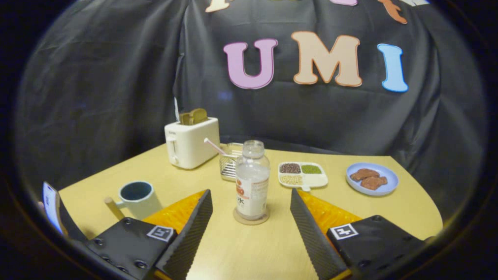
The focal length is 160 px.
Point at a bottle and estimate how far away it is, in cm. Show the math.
Location: (252, 162)
Edge pixels: (236, 180), (268, 180)
Size in pixels = 268 - 236 = 32 px
Physical size: about 5.4 cm
Depth = focal length * physical size / size in pixels = 160 * 5.4 / 32 = 27.0 cm
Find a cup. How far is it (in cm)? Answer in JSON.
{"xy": [138, 196], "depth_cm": 23.5}
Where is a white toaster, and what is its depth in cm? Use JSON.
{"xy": [190, 151], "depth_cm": 49.6}
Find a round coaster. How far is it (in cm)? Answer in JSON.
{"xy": [239, 218], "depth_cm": 30.3}
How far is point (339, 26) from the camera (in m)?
0.560
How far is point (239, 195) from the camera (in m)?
0.275
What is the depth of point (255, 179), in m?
0.252
